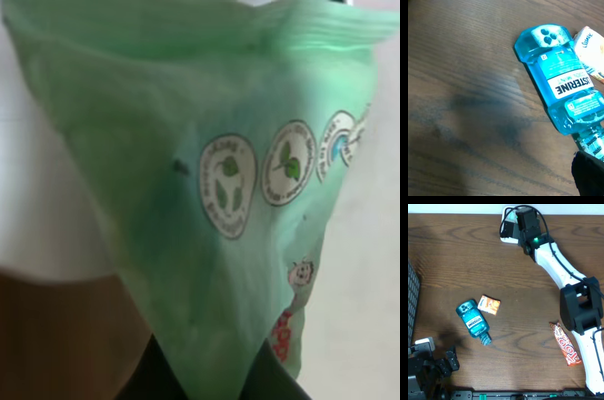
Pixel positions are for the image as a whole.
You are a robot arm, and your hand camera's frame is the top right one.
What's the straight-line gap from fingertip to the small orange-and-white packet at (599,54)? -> About 9.1 inches from the small orange-and-white packet at (599,54).
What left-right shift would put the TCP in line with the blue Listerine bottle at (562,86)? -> Best guess: 3.3 inches right.
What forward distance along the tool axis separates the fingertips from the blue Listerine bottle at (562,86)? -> 4.4 inches more.
